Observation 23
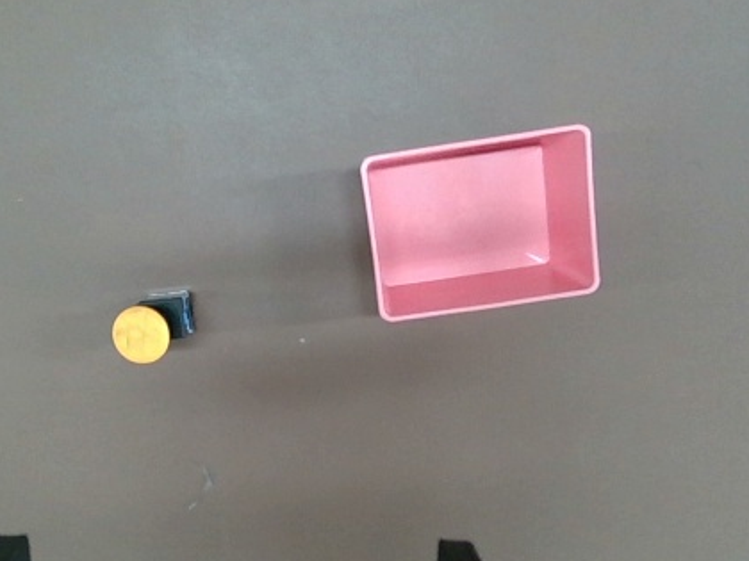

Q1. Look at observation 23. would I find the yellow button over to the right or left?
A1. left

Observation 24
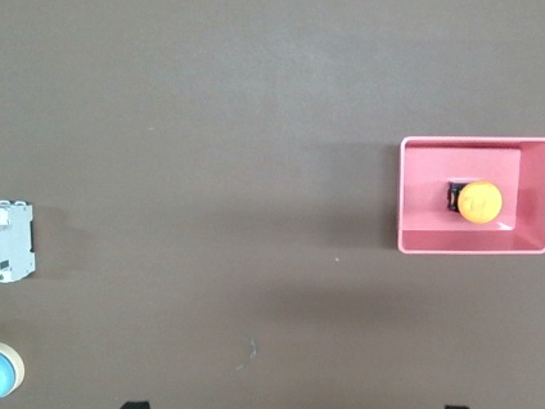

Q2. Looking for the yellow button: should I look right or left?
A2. right

